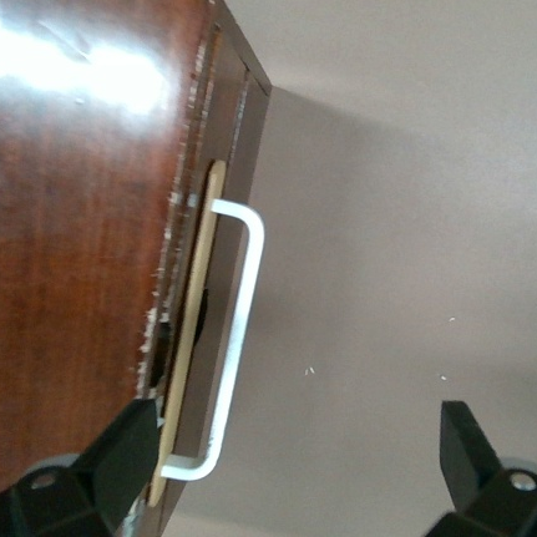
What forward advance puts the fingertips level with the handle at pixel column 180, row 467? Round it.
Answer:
11 cm forward.
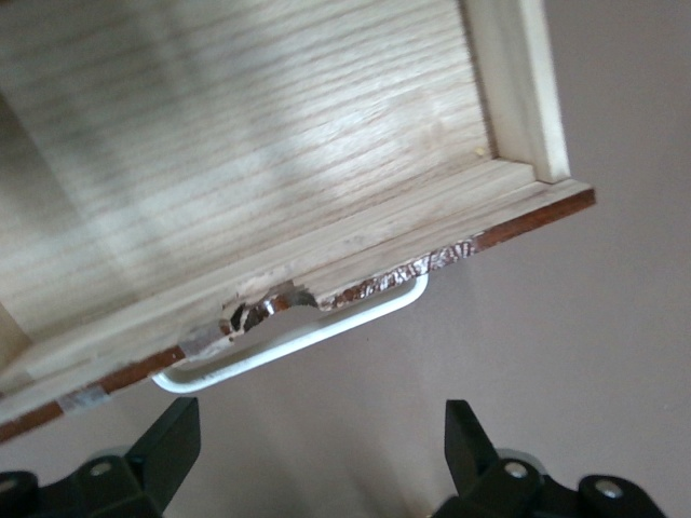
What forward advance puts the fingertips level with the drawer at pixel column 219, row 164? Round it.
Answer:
8 cm forward.
